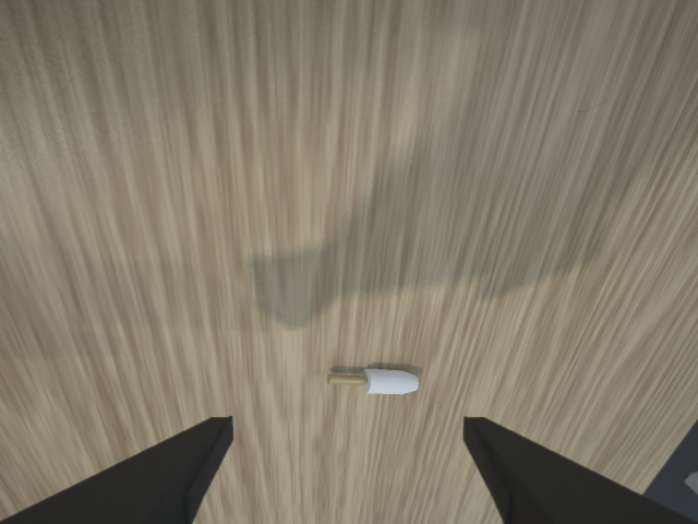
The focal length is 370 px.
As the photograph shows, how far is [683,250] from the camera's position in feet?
0.591

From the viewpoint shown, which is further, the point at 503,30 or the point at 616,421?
the point at 616,421

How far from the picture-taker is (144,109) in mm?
100

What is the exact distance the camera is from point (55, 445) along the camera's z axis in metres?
0.145

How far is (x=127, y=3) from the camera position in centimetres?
8.9

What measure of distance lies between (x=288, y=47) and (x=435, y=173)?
6.2 cm

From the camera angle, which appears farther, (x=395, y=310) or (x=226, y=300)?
(x=395, y=310)

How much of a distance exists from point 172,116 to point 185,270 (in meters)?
0.049

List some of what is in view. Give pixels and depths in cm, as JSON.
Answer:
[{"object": "plug", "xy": [378, 381], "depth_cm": 15.9}]

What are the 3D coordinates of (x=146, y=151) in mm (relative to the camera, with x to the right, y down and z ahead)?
(-58, -32, 105)

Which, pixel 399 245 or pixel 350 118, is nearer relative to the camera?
pixel 350 118

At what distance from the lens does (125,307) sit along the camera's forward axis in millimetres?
125

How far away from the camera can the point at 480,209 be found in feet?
0.462

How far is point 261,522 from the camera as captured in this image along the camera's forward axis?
20.2 cm

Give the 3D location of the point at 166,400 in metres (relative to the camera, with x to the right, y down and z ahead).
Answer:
(-0.073, 0.056, 0.148)

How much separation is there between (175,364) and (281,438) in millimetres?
66

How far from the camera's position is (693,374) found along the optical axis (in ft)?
0.787

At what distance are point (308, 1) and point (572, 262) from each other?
14.8cm
